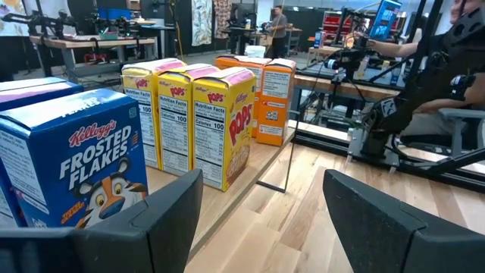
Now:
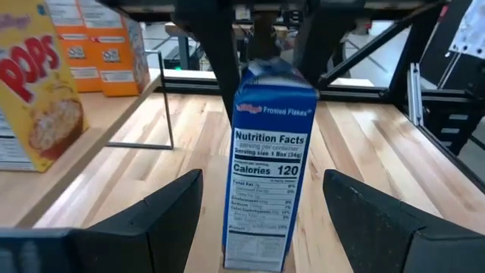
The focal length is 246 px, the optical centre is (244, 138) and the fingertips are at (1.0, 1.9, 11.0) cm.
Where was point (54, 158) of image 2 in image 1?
[230, 184]
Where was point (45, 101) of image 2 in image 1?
[239, 145]
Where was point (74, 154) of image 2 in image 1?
[240, 183]
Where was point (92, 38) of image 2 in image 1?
[263, 102]
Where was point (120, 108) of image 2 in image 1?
[268, 154]
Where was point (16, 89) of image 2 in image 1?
[232, 137]
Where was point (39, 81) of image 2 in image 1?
[240, 132]
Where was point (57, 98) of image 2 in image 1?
[242, 144]
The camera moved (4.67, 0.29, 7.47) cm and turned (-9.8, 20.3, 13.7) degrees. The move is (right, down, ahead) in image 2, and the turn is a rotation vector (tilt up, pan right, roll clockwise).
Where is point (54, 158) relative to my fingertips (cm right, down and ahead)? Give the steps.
In image 1: (230, 184)
Lens distortion: small
With the camera's turn undone = (230, 184) rotated by (9.8, -20.3, -13.7) degrees = (146, 156)
Parallax in x = 146 − 54 = 92 px
Pixels from centre = 146 − 244 = -98 px
Depth = (focal length × move right − pixels from centre × move ahead) ÷ parallax = (246 × 4.67 − (-98) × 7.47) ÷ 92 = (1148.82 − (-732.06)) ÷ 92 = 1880.88 ÷ 92 = 20.4 cm
Right of the camera = (x − centre x) × depth ÷ focal length = (54 − 244) × 20.4 ÷ 246 = -15.8 cm
Down from the camera = (y − centre y) × depth ÷ focal length = (158 − 138) × 20.4 ÷ 246 = 1.7 cm
Offset = (right, down, depth) − fingertips = (-15.8, 1.7, 20.4) − (1.0, 1.9, 11.0) = (-16.8, -0.2, 9.4) cm
Between the fingers? no
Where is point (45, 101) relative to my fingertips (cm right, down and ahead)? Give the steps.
In image 1: (239, 145)
Lens distortion: small
With the camera's turn undone = (239, 145) rotated by (9.8, -20.3, -13.7) degrees = (144, 114)
Parallax in x = 144 − 45 = 99 px
Pixels from centre = 144 − 244 = -100 px
Depth = (focal length × move right − pixels from centre × move ahead) ÷ parallax = (246 × 4.67 − (-100) × 7.47) ÷ 99 = (1148.82 − (-747)) ÷ 99 = 1895.82 ÷ 99 = 19.1 cm
Right of the camera ≈ -15.6 cm
Down from the camera ≈ -2.9 cm
Offset = (right, down, depth) − fingertips = (-15.6, -2.9, 19.1) − (1.0, 1.9, 11.0) = (-16.6, -4.8, 8.1) cm
Between the fingers? no
